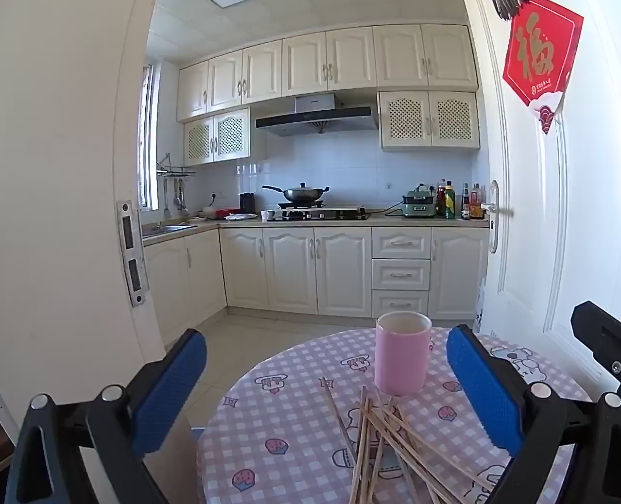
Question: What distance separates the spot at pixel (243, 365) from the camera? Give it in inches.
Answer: 67in

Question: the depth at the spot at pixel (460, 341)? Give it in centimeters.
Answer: 10cm

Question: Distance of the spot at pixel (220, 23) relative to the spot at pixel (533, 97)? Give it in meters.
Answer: 2.20m

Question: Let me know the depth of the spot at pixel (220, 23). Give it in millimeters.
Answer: 1722mm

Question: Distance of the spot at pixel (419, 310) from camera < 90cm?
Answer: No

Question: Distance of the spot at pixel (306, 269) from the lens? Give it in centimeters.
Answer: 220cm

